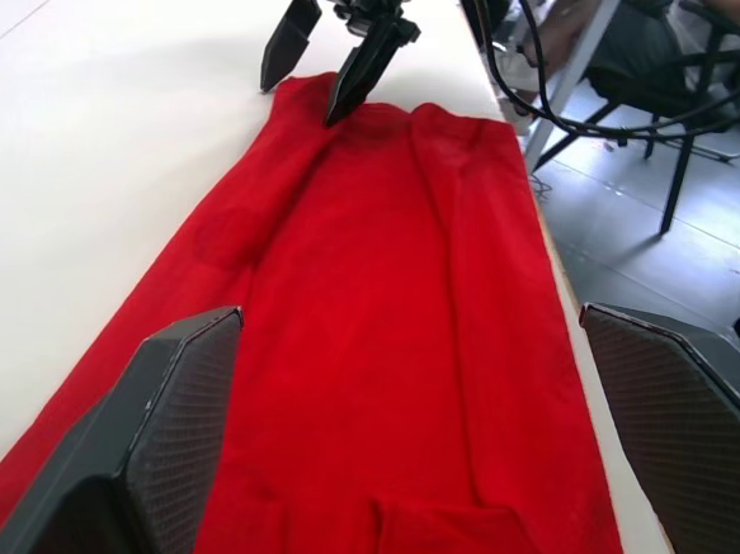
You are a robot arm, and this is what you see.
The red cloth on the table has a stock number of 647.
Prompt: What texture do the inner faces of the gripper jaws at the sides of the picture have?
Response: fine parallel ridges

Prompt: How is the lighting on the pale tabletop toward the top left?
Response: It is brightly lit and looks almost washed out.

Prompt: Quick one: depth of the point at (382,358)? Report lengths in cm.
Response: 22.2 centimeters

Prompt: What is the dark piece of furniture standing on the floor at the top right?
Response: a chair

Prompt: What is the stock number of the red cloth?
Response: 647

